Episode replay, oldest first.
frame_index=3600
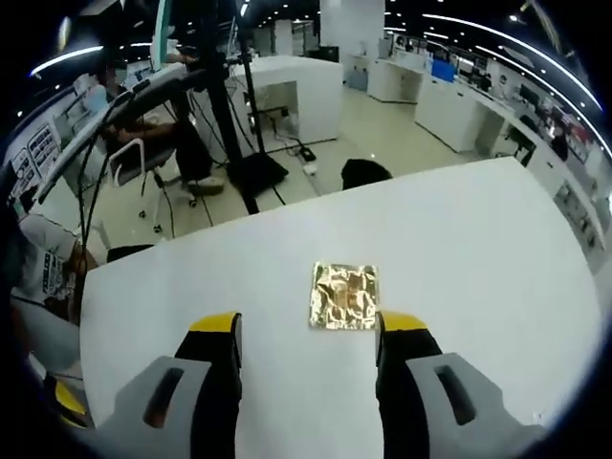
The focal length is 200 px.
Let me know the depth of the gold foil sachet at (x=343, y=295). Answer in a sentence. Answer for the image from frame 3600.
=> It's roughly 6.9 in from the lens.
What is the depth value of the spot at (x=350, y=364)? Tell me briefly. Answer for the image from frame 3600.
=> Around 5.3 in.
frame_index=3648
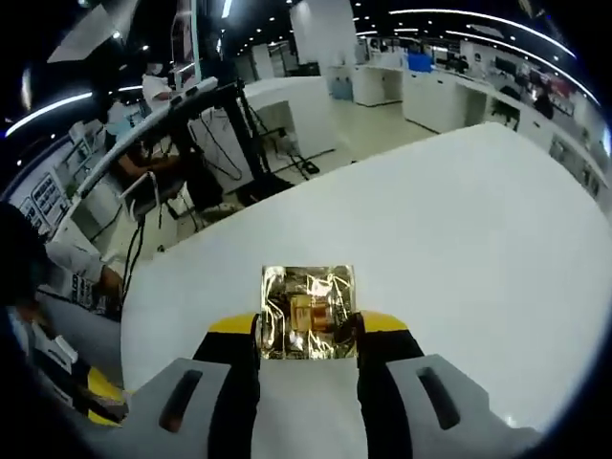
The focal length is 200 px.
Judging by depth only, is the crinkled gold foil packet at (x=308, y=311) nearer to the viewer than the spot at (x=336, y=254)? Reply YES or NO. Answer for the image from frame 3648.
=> YES.
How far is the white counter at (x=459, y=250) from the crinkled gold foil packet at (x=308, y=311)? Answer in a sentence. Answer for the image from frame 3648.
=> It comes to 7.0 in.
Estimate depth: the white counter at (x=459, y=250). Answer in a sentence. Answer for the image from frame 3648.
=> I'd estimate 7.0 in.
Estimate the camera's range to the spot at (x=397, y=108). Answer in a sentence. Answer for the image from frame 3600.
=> I'd say 99.1 in.
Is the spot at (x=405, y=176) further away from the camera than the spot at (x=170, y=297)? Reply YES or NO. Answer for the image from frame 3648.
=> YES.
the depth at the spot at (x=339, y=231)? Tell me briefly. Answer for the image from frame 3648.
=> Maybe 9.0 in.
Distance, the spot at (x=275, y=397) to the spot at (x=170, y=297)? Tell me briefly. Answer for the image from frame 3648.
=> Roughly 7.0 in.
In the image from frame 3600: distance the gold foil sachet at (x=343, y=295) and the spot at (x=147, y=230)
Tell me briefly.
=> Roughly 63.1 in in a straight line.
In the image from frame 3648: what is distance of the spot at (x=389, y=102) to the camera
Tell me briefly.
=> Roughly 113.1 in.
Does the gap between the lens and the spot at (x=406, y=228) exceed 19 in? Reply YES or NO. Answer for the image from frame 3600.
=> NO.
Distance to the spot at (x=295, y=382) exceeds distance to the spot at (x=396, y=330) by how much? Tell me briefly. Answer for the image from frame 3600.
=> Close to 1.7 in.
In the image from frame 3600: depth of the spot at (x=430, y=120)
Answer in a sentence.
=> I'd say 75.0 in.
